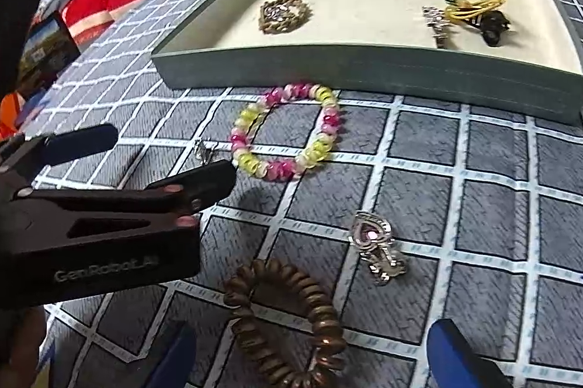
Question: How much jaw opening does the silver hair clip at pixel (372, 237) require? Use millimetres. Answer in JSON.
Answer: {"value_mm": 16}

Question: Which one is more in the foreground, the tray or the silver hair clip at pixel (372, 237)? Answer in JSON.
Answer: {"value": "silver hair clip"}

